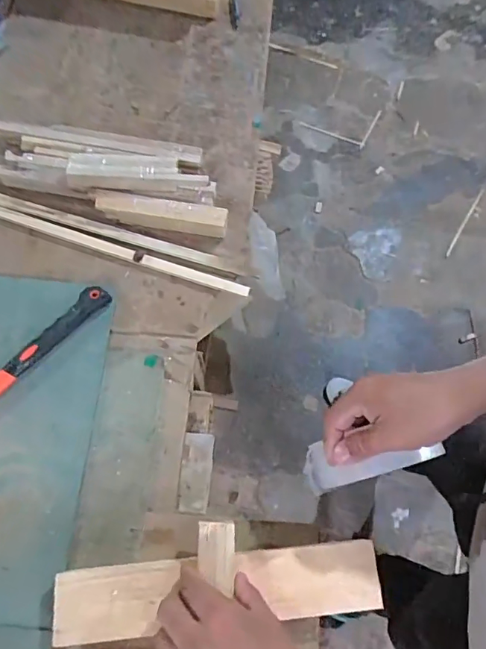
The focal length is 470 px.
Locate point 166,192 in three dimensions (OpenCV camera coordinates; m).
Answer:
(-0.100, -0.173, 0.615)

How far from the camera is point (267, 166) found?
1.155 meters

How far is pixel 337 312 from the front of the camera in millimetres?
1468

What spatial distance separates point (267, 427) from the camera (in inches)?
52.29

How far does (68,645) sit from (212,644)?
0.537 ft

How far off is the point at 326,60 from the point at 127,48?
1.460 meters

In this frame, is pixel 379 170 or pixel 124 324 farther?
pixel 379 170

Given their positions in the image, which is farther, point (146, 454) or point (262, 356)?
point (262, 356)

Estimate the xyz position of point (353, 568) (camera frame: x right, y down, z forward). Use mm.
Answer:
(109, 241, 465)

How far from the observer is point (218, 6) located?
789mm

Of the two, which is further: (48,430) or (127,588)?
(48,430)

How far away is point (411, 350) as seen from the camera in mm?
1435

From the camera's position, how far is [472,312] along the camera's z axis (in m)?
1.462

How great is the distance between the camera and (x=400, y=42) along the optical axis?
2.001 metres

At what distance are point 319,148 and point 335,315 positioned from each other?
2.180 ft

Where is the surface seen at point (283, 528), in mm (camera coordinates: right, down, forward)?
(44, 220, 510)

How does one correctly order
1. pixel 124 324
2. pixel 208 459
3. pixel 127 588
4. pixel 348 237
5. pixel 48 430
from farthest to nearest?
1. pixel 348 237
2. pixel 208 459
3. pixel 124 324
4. pixel 48 430
5. pixel 127 588

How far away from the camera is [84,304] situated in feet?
1.860

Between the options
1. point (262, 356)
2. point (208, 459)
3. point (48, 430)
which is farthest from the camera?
point (262, 356)

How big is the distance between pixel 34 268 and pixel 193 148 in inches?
10.72

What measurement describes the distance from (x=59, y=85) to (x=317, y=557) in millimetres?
744

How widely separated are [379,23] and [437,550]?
2.040 m

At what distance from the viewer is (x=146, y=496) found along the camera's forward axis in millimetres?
518
